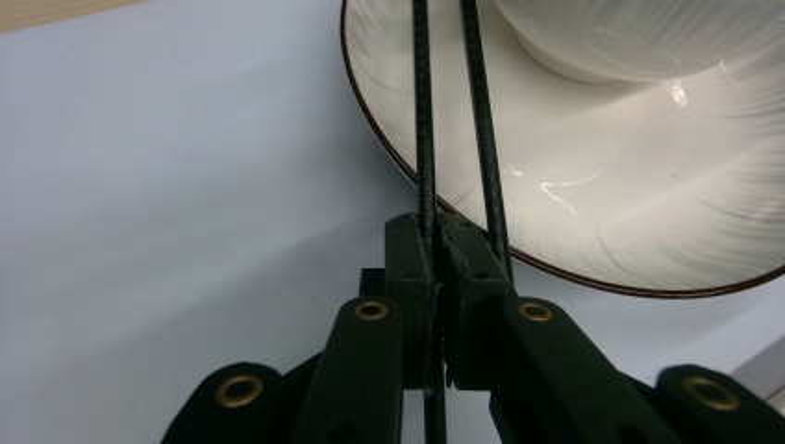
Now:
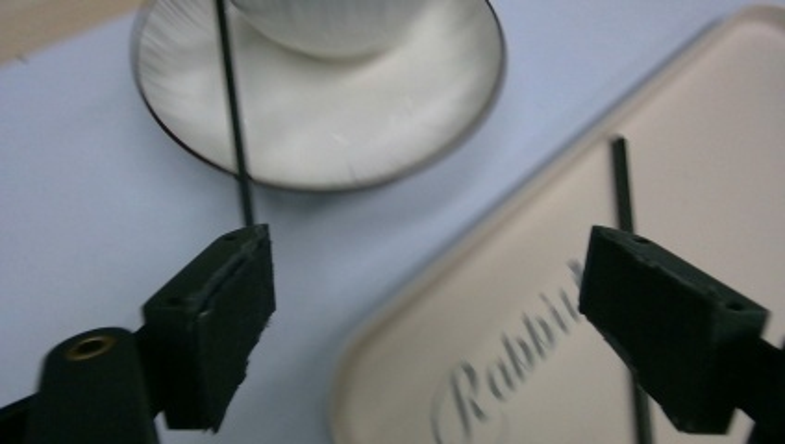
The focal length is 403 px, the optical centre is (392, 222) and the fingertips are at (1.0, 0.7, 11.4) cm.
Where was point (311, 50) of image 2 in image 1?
[564, 59]
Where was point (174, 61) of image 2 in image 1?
[376, 36]
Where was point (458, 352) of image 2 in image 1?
out of view
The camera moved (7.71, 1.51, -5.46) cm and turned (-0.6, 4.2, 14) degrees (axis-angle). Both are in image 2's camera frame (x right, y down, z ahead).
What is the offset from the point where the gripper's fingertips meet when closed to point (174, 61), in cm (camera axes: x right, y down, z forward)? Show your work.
Same point in image 1: (376, 36)
Lens distortion: small
With the camera's turn undone = (376, 36) rotated by (0.6, -4.2, -14) degrees = (301, 42)
Shift in x = 301 - 174 = 127 px
Pixels from centre = 301 - 392 = -91 px
Depth = (focal length · move right - pixels from centre · move ahead) / shift = (403 · 7.71 - (-91) · (-5.46)) / 127 = (3107.13 - 496.86) / 127 = 2610.27 / 127 = 20.6 cm
Right of the camera = (x - centre x) · depth / focal length = (174 - 392) · 20.6 / 403 = -11.1 cm
Down from the camera = (y - centre y) · depth / focal length = (61 - 222) · 20.6 / 403 = -8.2 cm
Offset = (right, down, depth) - fingertips = (-11.1, -8.2, 20.6) - (1.0, 0.7, 11.4) = (-12.1, -8.9, 9.2) cm
If I closed now, would that point be between the fingertips? no
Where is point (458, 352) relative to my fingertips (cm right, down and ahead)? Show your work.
Same point in image 1: out of view, so can't triangulate
Depth ≈ 16.9 cm
Right of the camera = (x - centre x) · depth / focal length = (458 - 392) · 16.9 / 403 = 2.8 cm
Down from the camera = (y - centre y) · depth / focal length = (352 - 222) · 16.9 / 403 = 5.5 cm
Offset = (right, down, depth) - fingertips = (2.8, 5.5, 16.9) - (1.0, 0.7, 11.4) = (1.8, 4.8, 5.5) cm
If I closed now, would that point be between the fingertips? no
